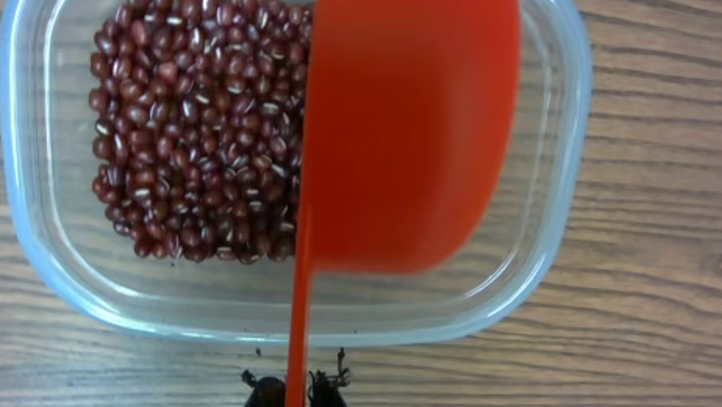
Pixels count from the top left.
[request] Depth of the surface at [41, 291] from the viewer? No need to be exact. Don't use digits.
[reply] Twenty centimetres.
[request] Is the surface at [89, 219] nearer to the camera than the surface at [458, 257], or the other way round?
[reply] The surface at [89, 219].
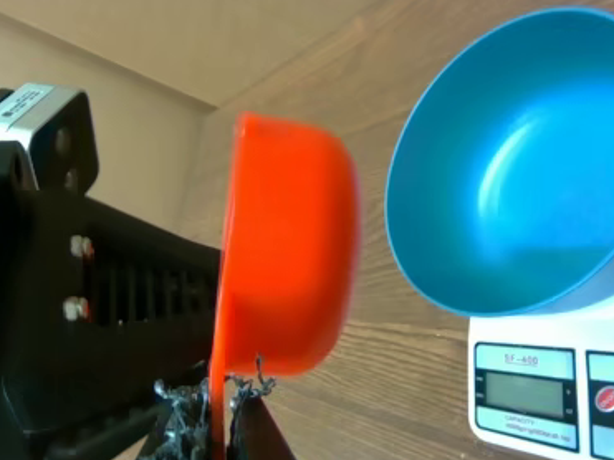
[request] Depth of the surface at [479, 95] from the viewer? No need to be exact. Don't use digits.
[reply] Thirty-six centimetres.
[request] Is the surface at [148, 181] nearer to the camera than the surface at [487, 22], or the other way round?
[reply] The surface at [487, 22].
